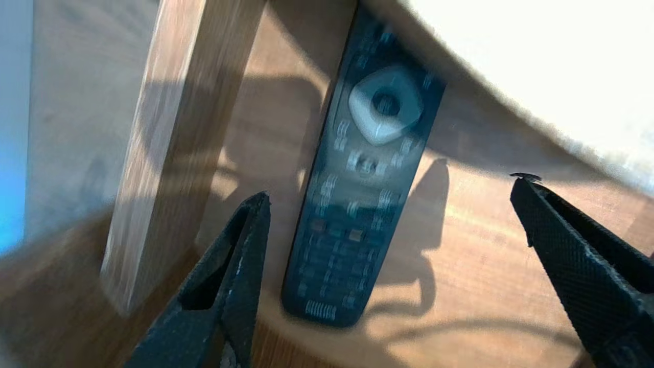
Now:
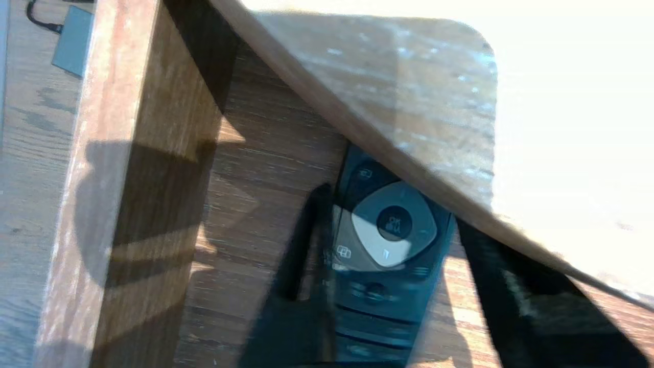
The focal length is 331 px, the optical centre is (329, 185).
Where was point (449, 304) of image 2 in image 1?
[437, 192]
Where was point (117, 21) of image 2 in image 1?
out of view
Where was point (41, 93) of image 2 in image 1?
out of view
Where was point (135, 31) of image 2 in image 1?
out of view
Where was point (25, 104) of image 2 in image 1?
out of view
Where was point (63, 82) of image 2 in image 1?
out of view
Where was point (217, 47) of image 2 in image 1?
out of view
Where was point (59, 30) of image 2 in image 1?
out of view
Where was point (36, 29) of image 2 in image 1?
out of view
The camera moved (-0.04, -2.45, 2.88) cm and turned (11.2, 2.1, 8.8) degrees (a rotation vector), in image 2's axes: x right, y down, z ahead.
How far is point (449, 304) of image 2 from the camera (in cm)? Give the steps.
Match in image 1: (437, 192)
Lens distortion: small
With the camera's turn undone = (437, 192) rotated by (-11.2, -2.1, -8.8) degrees = (430, 241)
Shift in y = 241 - 304 = -63 px
Pixels from centre = 241 - 185 = 56 px
Depth = (focal length · move down - pixels from centre · move ahead) / shift = (331 · (-2.45) - 56 · 2.88) / (-63) = (-810.95 - 161.28) / (-63) = -972.23 / (-63) = 15.4 cm
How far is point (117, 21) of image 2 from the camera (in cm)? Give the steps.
Match in image 1: out of view, so can't triangulate
Depth ≈ 7.5 cm
